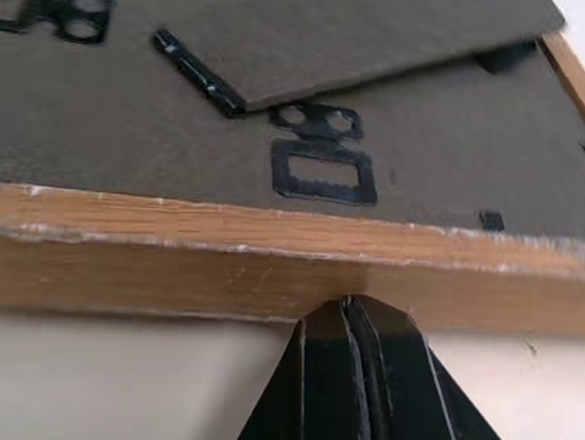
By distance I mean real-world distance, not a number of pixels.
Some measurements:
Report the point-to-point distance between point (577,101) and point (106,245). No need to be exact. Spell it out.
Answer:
Fourteen centimetres.
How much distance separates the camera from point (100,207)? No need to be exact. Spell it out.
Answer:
Nine centimetres.
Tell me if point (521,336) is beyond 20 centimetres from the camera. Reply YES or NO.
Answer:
NO.
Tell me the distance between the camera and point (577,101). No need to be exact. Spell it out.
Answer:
Sixteen centimetres.
